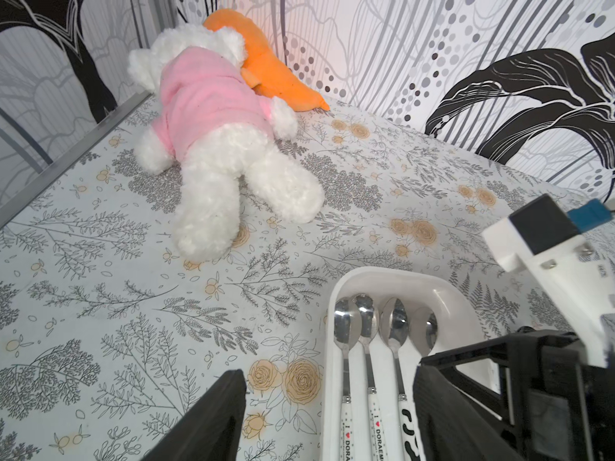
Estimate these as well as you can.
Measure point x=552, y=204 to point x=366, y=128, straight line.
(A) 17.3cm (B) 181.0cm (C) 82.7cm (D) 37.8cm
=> (D) 37.8cm
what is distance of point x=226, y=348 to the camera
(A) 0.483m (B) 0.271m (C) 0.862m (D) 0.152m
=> (B) 0.271m
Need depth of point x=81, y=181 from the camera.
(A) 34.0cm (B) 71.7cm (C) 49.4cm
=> (A) 34.0cm
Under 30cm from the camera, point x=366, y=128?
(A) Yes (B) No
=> (B) No
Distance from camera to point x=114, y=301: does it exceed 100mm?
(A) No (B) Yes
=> (B) Yes
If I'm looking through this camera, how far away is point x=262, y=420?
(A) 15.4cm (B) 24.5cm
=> (B) 24.5cm
